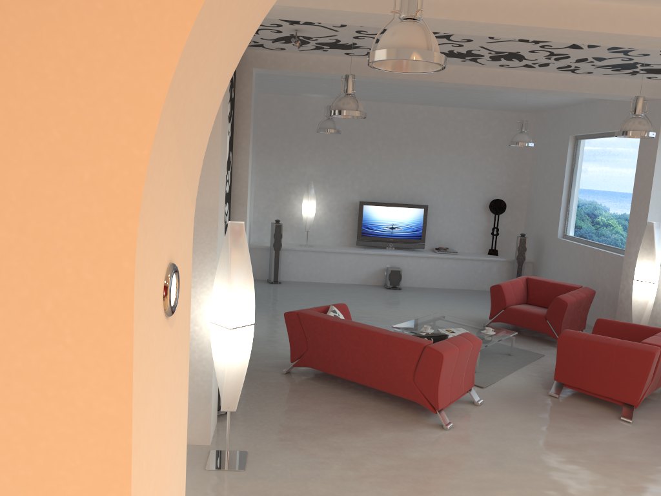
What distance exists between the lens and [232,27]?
3.43ft

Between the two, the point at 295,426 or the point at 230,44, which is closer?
the point at 230,44

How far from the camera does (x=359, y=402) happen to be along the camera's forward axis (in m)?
5.47

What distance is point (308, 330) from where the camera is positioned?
18.8ft

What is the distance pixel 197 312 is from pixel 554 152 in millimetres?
8356

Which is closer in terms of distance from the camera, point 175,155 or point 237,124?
point 175,155

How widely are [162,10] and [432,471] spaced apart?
4144 millimetres

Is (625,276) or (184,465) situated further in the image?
(625,276)

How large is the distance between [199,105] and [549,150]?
1069 centimetres

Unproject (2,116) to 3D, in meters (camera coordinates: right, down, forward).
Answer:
(-0.46, -0.18, 0.80)

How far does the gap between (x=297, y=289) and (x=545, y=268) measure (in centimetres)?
460

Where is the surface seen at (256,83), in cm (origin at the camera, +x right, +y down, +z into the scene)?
(-124, -276, 961)

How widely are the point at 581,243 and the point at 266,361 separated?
233 inches

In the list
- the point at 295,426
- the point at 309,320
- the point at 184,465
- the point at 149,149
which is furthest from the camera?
the point at 309,320

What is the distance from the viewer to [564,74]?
23.0 ft

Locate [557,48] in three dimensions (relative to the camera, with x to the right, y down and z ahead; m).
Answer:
(2.25, -1.98, 5.69)

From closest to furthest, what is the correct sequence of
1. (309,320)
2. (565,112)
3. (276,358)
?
(309,320)
(276,358)
(565,112)

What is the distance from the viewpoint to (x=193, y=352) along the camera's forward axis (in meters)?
4.34

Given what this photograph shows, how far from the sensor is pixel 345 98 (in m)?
5.63

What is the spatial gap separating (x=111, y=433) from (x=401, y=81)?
22.2 feet

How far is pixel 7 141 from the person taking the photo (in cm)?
80

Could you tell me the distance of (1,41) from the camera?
2.57 feet

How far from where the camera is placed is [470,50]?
599 cm
